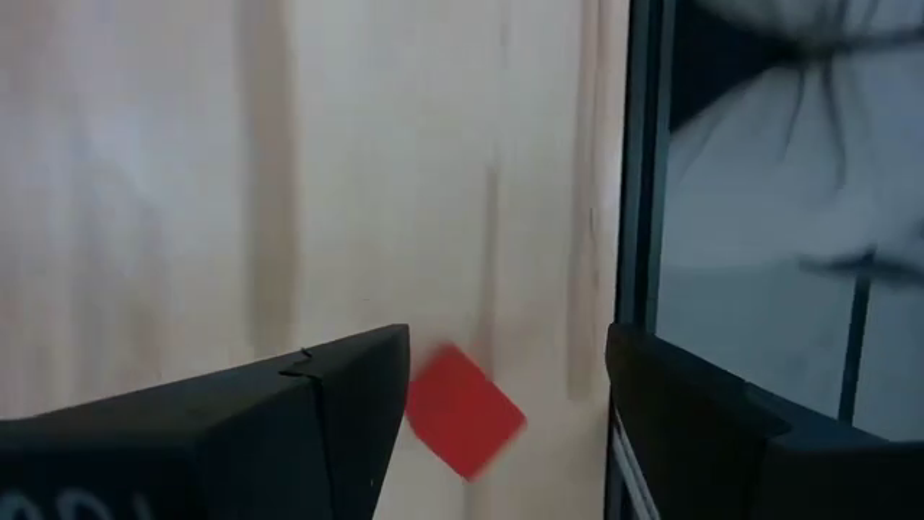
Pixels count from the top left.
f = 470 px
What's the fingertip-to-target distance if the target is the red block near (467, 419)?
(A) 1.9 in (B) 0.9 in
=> A
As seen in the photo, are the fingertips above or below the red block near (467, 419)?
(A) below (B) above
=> B
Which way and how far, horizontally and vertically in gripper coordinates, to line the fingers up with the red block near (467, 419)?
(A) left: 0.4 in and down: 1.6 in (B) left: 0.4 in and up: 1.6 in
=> A
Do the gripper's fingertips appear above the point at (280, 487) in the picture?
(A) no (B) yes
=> B
